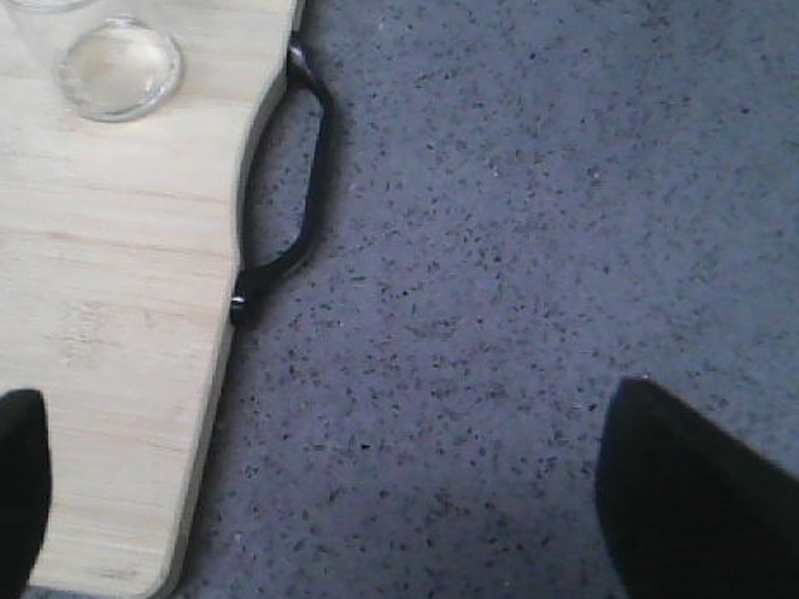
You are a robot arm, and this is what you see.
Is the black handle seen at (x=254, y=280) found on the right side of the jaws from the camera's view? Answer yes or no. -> No.
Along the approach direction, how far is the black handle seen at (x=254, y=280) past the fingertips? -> 14.4cm.
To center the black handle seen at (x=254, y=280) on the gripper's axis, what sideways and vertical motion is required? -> 2.5cm to the left, 4.2cm down.
